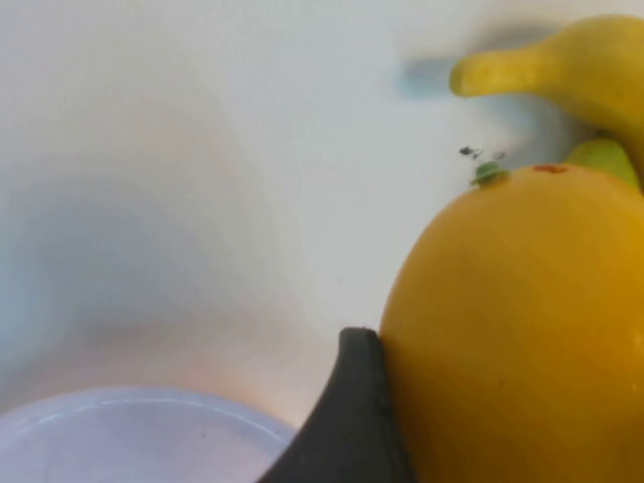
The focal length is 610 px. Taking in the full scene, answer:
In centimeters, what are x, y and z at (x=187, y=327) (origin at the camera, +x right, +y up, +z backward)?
(-4.7, -2.8, -21.7)

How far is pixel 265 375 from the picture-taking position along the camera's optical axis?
222 millimetres

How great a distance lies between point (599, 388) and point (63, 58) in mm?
184

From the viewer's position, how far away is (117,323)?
0.708 feet

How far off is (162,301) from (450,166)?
111 millimetres

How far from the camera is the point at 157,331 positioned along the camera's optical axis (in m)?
0.217

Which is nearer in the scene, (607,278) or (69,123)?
(607,278)

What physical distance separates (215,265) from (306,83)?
7.0 cm

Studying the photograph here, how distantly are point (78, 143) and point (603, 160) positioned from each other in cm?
17.1

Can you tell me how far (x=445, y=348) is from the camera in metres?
0.097

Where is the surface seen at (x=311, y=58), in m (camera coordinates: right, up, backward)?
(-0.002, 0.063, -0.202)

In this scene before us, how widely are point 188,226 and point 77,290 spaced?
0.045 meters

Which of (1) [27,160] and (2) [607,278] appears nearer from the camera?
(2) [607,278]

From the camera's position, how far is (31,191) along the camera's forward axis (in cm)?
20.6

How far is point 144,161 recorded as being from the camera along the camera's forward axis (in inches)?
8.11

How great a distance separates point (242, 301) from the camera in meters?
0.217

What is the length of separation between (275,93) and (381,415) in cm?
14.2

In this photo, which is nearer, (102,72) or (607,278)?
(607,278)

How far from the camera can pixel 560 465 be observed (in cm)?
8.7

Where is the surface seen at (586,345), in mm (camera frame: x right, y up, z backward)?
(38, -14, -88)

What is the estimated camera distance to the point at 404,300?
0.106 meters
